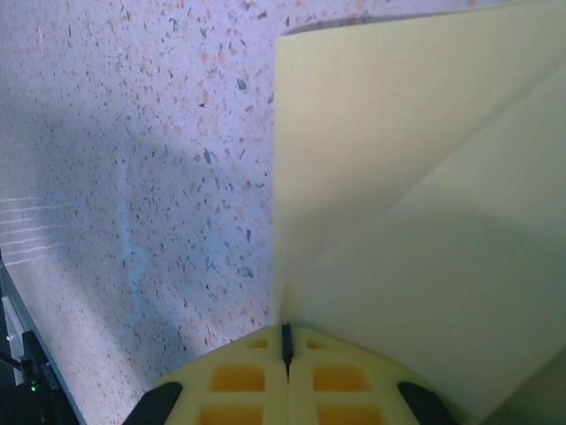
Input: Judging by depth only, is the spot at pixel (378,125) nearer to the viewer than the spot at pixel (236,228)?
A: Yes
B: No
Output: A
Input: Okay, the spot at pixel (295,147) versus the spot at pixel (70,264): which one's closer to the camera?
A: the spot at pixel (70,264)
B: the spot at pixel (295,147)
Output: B
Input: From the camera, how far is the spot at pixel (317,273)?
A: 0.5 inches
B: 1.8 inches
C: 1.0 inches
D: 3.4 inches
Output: D
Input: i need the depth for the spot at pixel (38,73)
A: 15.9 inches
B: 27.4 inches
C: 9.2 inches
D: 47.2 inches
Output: C
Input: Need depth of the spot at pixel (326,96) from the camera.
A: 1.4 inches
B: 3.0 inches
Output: B
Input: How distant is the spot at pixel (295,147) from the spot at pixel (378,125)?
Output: 0.9 inches
